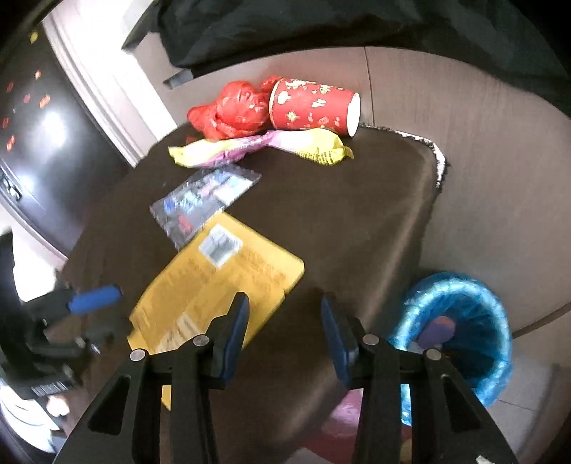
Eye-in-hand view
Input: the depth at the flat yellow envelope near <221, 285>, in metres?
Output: 0.141
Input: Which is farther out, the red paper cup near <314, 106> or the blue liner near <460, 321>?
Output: blue liner
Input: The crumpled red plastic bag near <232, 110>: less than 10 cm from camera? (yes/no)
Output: no
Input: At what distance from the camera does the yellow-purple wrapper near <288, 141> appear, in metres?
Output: 0.209
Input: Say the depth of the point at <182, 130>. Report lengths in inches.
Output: 15.6
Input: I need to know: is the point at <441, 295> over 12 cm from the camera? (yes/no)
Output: yes
